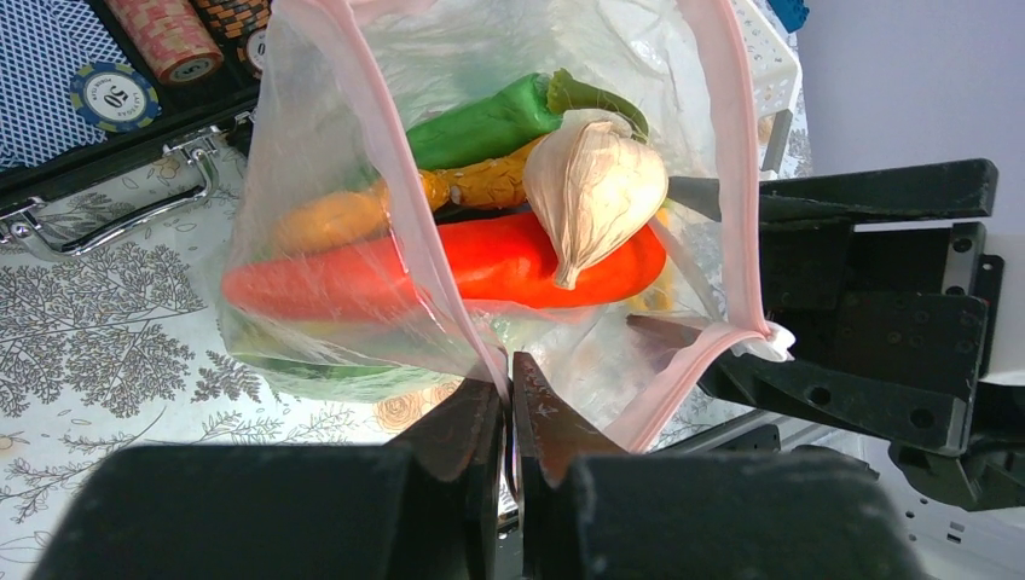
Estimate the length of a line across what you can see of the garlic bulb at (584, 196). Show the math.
Physical span ~ 4.3 cm
Edges: (535, 147), (626, 238)
Span in pixels = sqrt((626 - 535)**2 + (238 - 147)**2) = 129 px
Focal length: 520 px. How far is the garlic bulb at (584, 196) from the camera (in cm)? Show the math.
Distance = focal length * physical span / span in pixels = 520 * 4.3 / 129 = 17.3 cm
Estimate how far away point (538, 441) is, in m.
0.08
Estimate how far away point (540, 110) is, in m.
0.19
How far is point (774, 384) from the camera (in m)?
0.21
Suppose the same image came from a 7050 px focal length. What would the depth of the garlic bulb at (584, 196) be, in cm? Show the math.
Distance = focal length * physical span / span in pixels = 7050 * 4.3 / 129 = 235.0 cm
